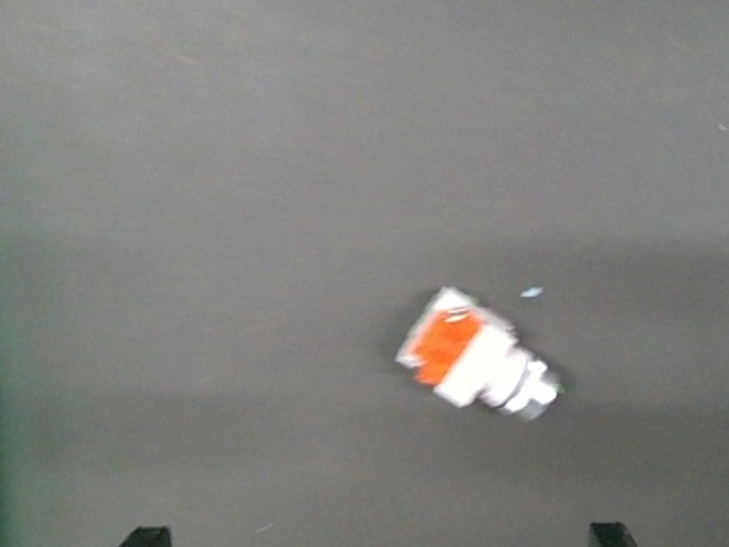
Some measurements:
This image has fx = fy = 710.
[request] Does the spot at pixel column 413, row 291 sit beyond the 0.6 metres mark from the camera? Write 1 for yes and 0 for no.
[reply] 0
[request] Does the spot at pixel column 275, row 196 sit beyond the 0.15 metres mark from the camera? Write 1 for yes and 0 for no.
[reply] 1
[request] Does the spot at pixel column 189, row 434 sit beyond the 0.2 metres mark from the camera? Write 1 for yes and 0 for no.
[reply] 1
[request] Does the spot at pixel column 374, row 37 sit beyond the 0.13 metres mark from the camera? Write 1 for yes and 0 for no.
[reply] 1
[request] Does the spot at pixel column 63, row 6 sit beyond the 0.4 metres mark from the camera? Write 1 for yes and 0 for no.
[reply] 0
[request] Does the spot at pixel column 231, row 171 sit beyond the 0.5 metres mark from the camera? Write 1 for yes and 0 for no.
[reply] 0
